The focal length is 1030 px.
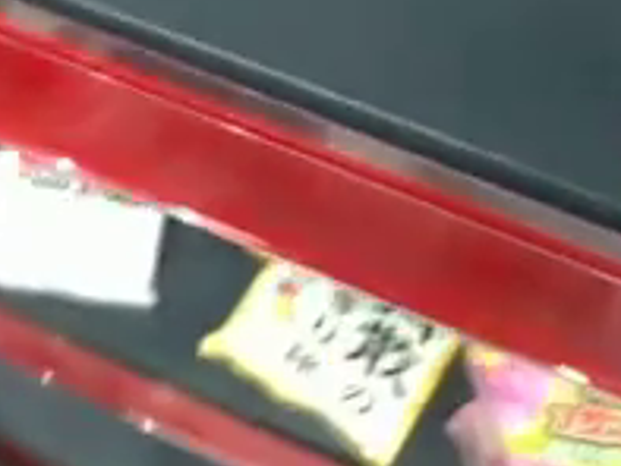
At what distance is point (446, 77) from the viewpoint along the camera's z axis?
0.821ft

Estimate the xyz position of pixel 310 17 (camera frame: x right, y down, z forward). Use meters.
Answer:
(0.000, -0.053, 0.255)

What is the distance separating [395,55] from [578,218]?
0.056 metres

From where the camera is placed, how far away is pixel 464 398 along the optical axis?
650mm

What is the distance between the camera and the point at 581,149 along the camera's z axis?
0.245 metres

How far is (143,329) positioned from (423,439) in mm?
182

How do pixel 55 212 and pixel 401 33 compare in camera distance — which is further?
pixel 55 212

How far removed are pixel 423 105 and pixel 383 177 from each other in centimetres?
2.0

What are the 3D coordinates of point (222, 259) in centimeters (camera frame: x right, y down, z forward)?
(-5.7, 1.7, 67.3)

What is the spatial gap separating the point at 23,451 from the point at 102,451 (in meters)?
0.080

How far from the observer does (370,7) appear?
0.257 metres

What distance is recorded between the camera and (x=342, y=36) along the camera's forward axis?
25.3cm

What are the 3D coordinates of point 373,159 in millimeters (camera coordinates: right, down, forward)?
(14, -17, 243)

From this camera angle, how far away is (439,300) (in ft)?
0.845

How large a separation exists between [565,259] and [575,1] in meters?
0.066

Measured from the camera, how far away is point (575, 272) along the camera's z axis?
0.791ft

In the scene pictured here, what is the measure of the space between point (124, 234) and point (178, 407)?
11.5 centimetres

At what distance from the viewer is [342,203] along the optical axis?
25.0 cm

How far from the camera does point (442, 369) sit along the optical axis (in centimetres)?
64.7
